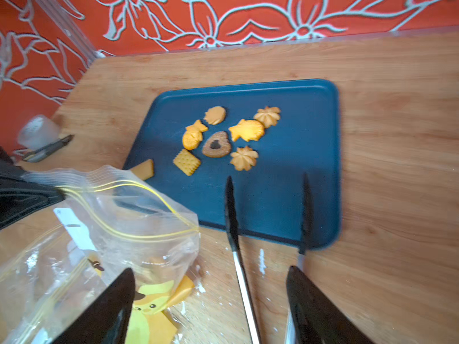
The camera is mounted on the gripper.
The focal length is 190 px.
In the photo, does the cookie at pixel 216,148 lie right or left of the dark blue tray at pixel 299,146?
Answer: left
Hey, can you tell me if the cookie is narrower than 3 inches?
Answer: Yep
